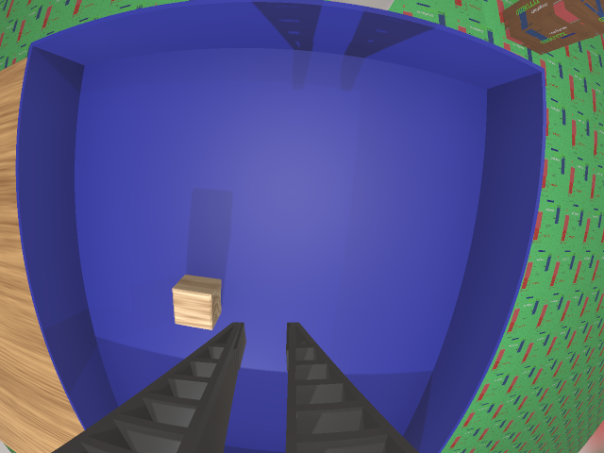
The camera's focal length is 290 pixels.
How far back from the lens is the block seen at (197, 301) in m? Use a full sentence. Relative to the camera, the block seen at (197, 301) sits at a depth of 0.138 m.
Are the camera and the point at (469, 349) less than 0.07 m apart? no
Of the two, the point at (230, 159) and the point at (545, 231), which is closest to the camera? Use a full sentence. Depth-wise, of the point at (230, 159) and the point at (545, 231), the nearer is the point at (230, 159).
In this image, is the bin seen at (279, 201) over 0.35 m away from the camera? no
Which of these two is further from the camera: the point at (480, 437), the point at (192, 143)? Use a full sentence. Comparing the point at (480, 437) with the point at (192, 143), the object at greater depth is the point at (480, 437).
